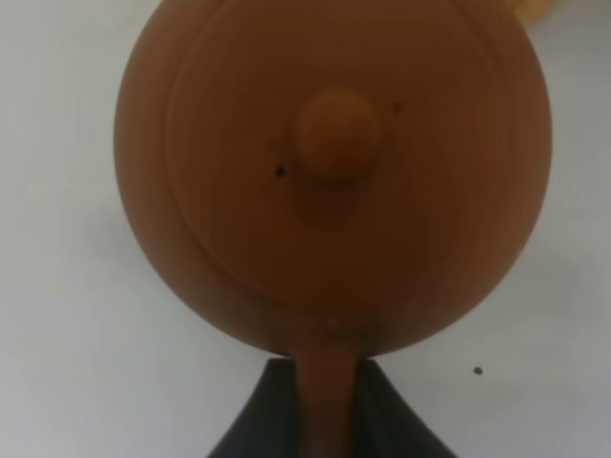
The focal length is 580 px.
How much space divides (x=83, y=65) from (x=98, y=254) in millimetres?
63

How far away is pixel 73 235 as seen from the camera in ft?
0.663

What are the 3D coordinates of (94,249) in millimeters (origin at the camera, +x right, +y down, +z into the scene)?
(-72, 8, 202)

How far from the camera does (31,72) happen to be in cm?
19.5

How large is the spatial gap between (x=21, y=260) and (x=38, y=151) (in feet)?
0.130

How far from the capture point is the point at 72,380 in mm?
212

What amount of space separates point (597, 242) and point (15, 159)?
0.618 ft

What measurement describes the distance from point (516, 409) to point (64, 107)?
0.596 feet

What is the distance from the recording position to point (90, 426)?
0.702 feet

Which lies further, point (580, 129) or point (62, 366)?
point (62, 366)

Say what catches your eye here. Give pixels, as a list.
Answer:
- brown teapot (334, 172)

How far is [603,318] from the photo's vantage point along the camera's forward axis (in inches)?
6.96

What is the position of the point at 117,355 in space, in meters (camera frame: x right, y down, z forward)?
(-0.066, 0.046, 0.207)

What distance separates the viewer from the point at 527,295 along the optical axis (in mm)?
184

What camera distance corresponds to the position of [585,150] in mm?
164

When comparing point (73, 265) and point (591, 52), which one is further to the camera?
point (73, 265)

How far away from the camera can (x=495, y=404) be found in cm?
19.9
